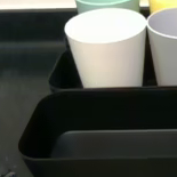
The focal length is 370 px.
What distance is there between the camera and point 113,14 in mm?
405

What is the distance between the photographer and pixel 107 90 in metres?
0.36

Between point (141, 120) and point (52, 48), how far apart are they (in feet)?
0.80

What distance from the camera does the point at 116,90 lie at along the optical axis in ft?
1.18

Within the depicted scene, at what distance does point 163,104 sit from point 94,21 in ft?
0.40

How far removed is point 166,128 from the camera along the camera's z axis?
0.37m

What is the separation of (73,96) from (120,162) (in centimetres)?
10.2

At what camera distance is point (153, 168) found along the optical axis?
287mm

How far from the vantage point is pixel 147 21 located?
0.39 metres

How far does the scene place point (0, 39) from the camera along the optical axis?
608 mm

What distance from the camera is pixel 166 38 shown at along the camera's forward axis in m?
0.35

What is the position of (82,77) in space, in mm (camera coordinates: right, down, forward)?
(-4, -12, 388)

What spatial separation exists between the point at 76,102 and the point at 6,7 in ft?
0.97

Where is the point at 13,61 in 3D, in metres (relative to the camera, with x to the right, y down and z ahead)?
(-0.100, -0.038, 0.554)

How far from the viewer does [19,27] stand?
0.59 m

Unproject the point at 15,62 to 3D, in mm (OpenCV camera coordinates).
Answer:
(-96, -36, 550)

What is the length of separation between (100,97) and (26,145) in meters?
0.08
